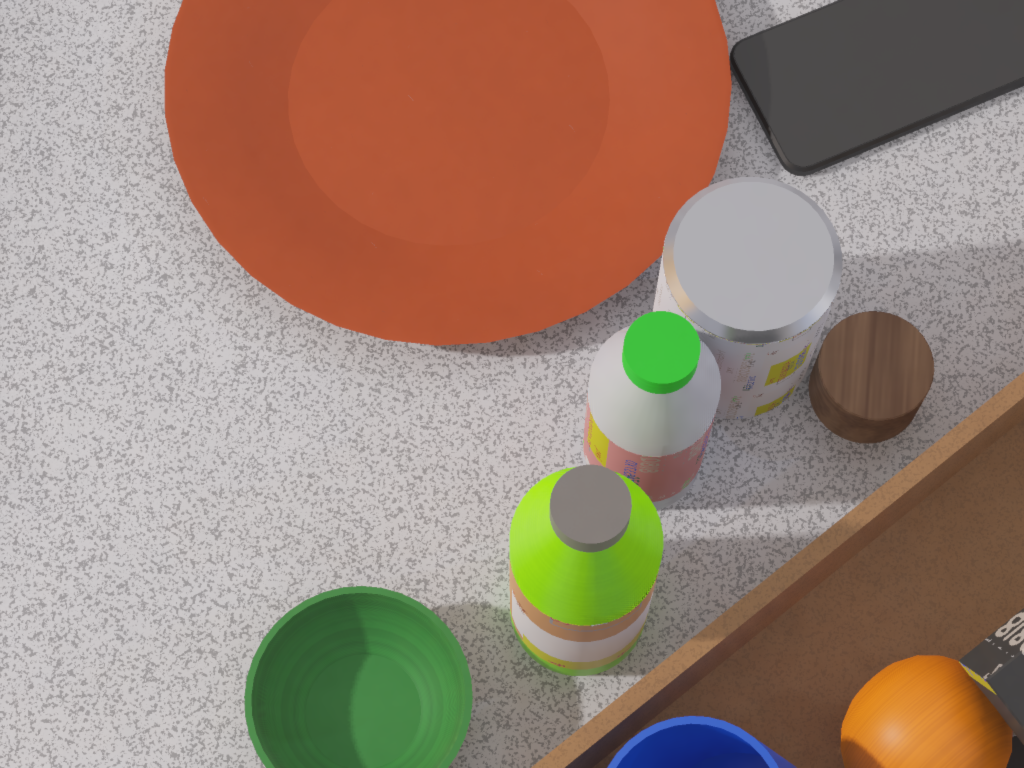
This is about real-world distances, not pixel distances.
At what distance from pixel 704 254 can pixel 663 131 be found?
14.0cm

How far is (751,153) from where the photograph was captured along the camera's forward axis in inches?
40.88

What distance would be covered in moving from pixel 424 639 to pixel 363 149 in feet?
0.786

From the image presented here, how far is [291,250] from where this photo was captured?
1.006 metres

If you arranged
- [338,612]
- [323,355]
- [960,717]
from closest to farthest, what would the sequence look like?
1. [960,717]
2. [338,612]
3. [323,355]

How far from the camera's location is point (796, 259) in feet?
2.962

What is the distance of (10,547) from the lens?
978mm

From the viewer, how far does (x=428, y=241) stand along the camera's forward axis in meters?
1.020

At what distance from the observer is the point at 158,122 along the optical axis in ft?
3.425

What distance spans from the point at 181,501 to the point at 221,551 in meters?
0.030

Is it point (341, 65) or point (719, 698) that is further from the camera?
point (341, 65)

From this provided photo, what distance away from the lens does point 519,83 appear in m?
1.046

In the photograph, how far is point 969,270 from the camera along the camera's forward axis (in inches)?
40.13

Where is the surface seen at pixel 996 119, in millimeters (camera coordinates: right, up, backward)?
(230, 125, -1044)

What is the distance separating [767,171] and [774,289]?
150 mm

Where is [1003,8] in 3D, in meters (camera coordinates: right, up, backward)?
(0.235, 0.180, -1.053)

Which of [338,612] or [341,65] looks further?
[341,65]

